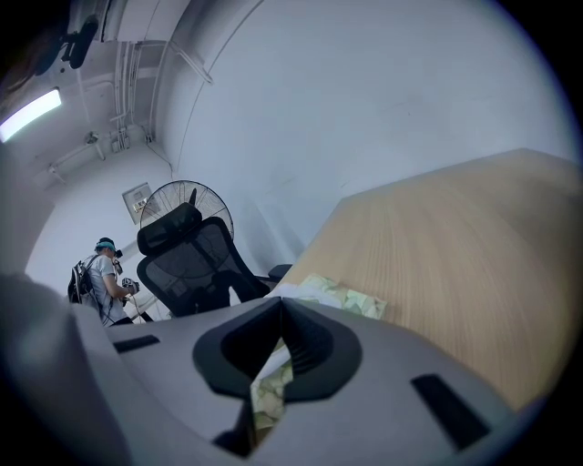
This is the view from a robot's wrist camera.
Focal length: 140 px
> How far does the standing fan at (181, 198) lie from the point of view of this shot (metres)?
~0.845 metres
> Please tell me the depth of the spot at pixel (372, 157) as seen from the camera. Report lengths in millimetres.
~513 millimetres
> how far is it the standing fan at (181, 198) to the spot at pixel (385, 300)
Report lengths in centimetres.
~118.3 centimetres
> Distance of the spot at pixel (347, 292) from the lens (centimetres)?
~13.0 centimetres
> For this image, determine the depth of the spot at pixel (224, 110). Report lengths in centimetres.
~75.6 centimetres
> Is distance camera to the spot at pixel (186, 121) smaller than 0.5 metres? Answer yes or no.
no
